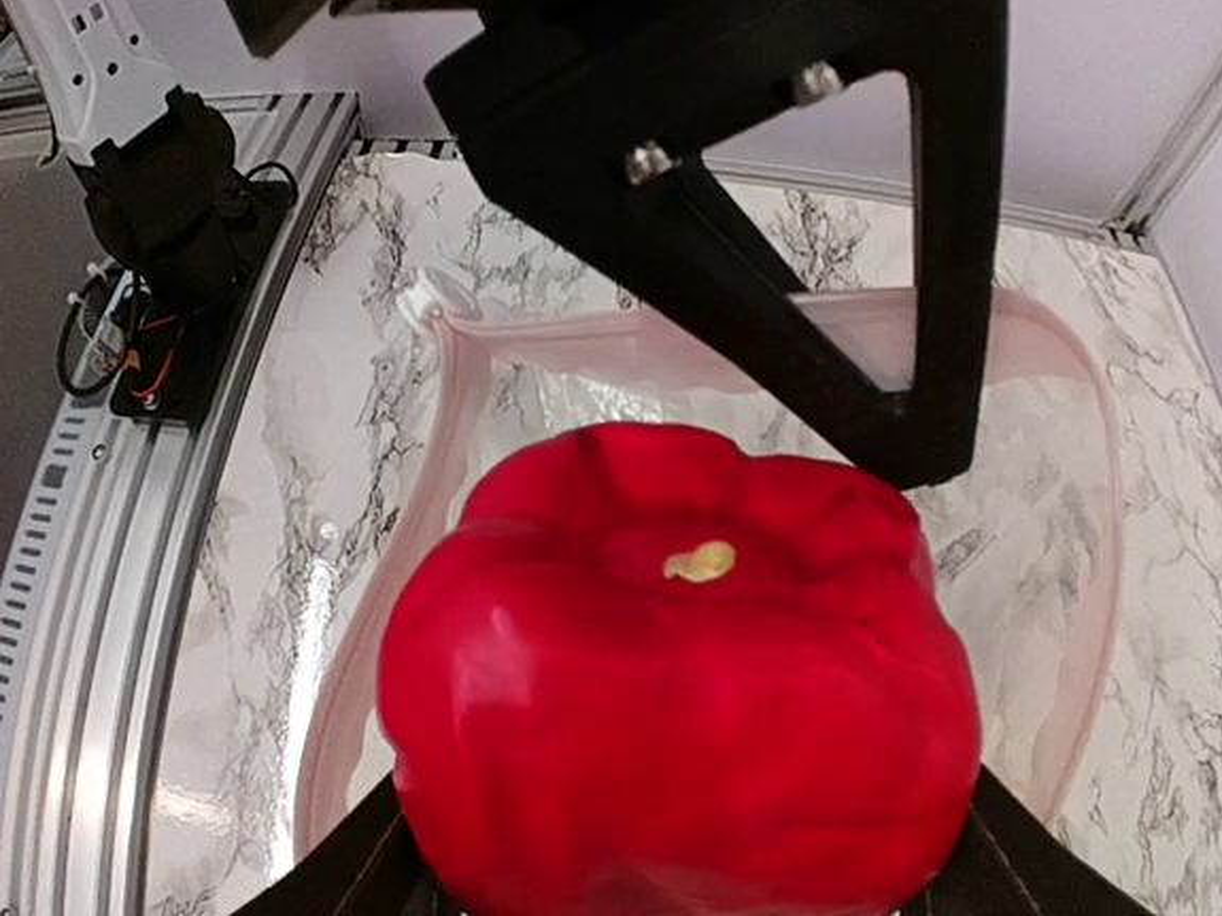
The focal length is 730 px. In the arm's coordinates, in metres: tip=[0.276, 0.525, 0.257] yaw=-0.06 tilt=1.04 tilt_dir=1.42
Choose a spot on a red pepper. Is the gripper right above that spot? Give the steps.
Red pepper: at (676, 683)
Where the gripper would land: (670, 771)
Offset right in the image ≈ -0.005 m
Offset up in the image ≈ 0.005 m
Image right, in the arm's axes = (cos(yaw), sin(yaw)) = (cos(-0.06), sin(-0.06)) = (0.998, -0.060)
Image up, in the arm's axes = (-sin(yaw), cos(yaw)) = (0.060, 0.998)
Move = offset right × image right + offset up × image up = -0.005 × (0.998, -0.060) + 0.005 × (0.060, 0.998) = (-0.005, 0.005) m
Goal = tip + move = (0.276, 0.525) + (-0.005, 0.005) = (0.271, 0.530) m
Distance to move = √((-0.005)² + 0.005²) = 0.007 m
Lined up (within 0.02 m)? 0.007 < 0.02, so yes
